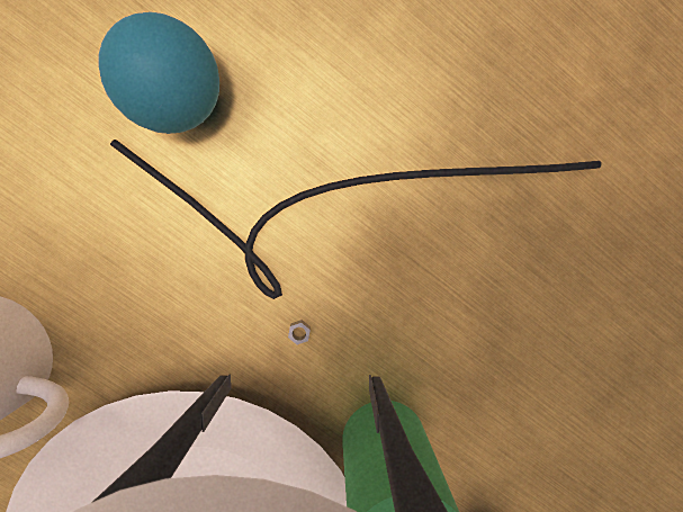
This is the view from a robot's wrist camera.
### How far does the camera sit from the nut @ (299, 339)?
25.0cm

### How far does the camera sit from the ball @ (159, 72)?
17.9cm

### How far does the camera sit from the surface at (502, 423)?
26.9cm

